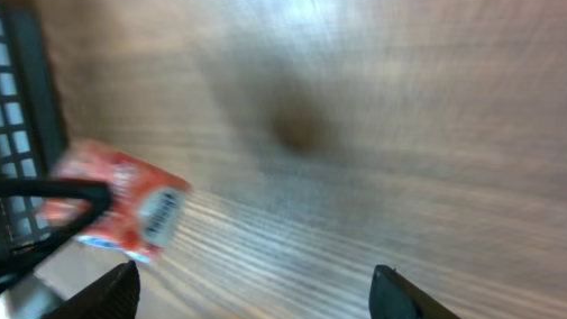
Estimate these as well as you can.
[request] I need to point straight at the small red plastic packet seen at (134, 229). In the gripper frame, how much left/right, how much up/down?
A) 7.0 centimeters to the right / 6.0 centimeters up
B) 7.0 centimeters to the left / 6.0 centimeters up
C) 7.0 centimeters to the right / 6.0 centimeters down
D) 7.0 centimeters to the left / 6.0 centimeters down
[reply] D
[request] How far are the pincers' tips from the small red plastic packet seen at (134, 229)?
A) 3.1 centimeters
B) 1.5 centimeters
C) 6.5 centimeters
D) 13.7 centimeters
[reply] D
